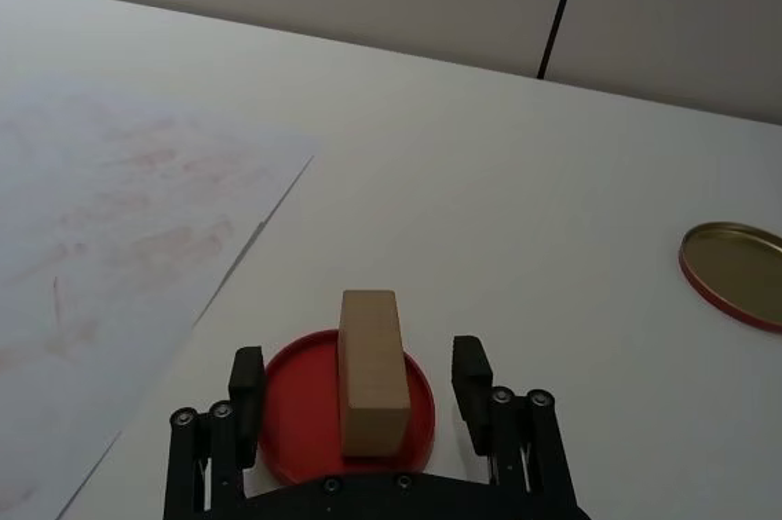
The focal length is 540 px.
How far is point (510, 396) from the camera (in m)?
0.152
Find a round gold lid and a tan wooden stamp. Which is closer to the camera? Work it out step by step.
Round gold lid: at (734, 273), depth: about 25.5 cm
Tan wooden stamp: at (371, 366), depth: about 17.5 cm
Compare the depths: 17.5 < 25.5
Answer: tan wooden stamp
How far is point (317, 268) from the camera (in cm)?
25.6
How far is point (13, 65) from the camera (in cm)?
37.9
